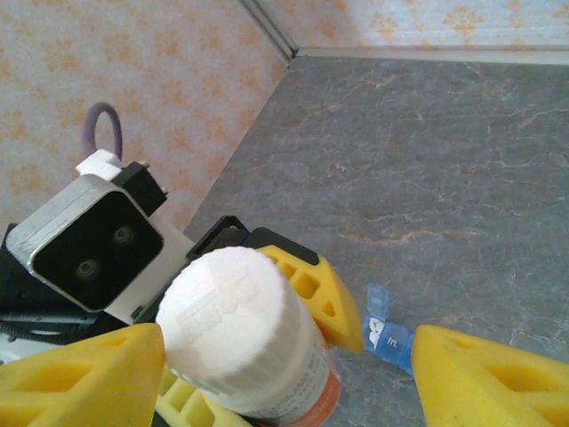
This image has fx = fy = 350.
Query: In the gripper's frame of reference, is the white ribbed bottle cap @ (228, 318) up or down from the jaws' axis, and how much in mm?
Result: Up by 4 millimetres.
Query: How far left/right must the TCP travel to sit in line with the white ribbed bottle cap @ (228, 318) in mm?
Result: Left by 17 millimetres.
